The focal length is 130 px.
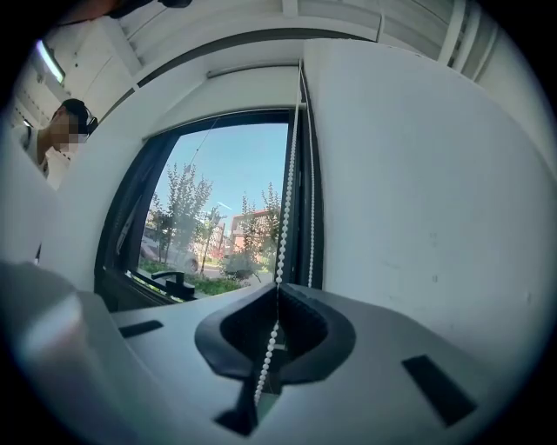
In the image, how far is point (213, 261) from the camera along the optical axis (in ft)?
1.20

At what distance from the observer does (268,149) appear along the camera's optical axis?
432 mm

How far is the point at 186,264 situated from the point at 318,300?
0.45 meters

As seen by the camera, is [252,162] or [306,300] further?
[252,162]

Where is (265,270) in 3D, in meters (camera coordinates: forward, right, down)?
(0.347, -0.040, 0.139)

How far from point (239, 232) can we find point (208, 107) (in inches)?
20.21

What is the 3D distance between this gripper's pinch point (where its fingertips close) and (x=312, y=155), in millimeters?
275

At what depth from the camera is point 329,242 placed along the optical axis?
0.19 metres

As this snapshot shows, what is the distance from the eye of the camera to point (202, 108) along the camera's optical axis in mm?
392

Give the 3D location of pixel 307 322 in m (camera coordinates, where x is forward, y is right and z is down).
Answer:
(0.068, 0.017, 0.063)

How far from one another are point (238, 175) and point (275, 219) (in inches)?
7.91

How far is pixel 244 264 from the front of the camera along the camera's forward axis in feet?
1.17

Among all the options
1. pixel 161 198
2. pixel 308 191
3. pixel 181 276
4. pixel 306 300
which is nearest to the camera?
pixel 306 300

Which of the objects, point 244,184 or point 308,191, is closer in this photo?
point 308,191

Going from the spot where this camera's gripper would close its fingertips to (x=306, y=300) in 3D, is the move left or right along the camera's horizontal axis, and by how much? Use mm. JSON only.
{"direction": "right", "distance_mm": 24}

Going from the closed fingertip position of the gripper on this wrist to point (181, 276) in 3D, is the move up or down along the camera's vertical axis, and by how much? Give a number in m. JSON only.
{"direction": "down", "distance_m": 0.126}

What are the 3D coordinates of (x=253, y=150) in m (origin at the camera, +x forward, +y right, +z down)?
(0.438, -0.093, -0.252)

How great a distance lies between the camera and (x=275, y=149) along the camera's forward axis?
42.8cm

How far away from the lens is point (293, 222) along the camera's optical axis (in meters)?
0.27

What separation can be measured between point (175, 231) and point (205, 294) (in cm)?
24.6

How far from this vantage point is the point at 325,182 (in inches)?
9.31

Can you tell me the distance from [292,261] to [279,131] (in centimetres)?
46.8

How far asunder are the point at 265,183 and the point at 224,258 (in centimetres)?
25.8

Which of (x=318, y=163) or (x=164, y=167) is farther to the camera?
(x=164, y=167)

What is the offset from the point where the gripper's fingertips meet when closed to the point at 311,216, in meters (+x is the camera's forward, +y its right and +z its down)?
(0.122, 0.063, -0.059)

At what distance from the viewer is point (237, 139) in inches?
18.32

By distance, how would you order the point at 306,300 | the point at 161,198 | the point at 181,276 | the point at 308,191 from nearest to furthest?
the point at 306,300 → the point at 308,191 → the point at 181,276 → the point at 161,198
